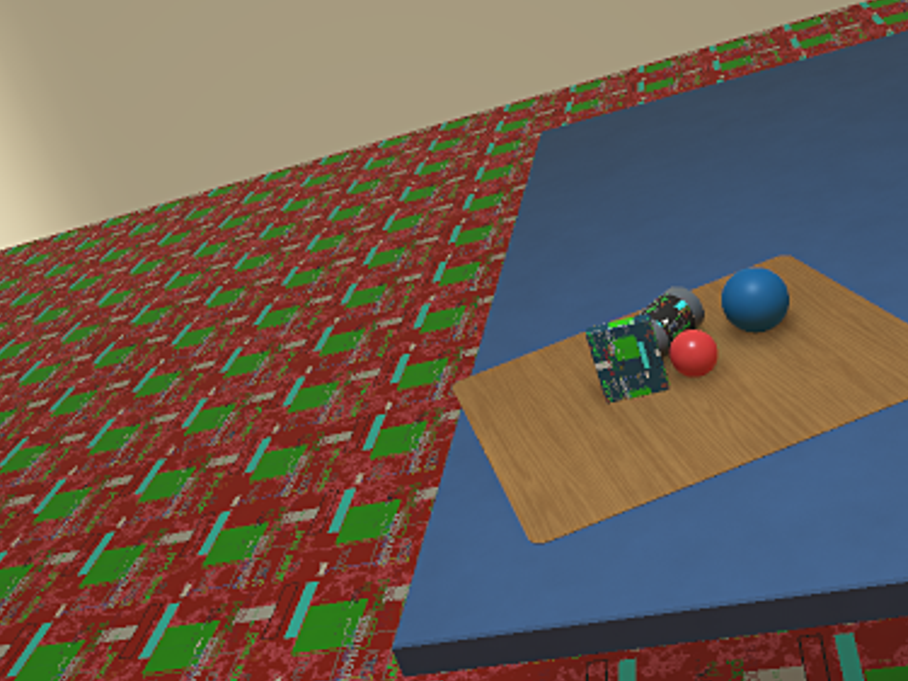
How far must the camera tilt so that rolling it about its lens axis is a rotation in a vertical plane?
24 degrees.
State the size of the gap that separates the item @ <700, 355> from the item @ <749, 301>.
1.3 inches.
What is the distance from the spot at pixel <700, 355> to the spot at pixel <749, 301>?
2.7 inches.
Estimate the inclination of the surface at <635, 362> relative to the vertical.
0 degrees.
